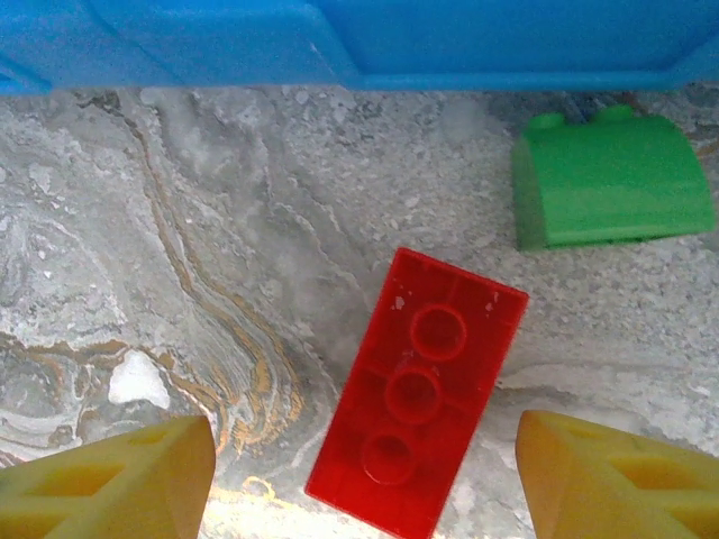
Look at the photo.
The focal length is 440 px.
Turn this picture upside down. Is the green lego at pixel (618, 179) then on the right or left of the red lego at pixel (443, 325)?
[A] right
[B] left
B
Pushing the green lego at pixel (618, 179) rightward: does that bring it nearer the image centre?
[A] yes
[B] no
B
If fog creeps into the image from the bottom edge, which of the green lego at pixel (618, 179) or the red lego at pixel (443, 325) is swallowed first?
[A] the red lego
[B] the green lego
A
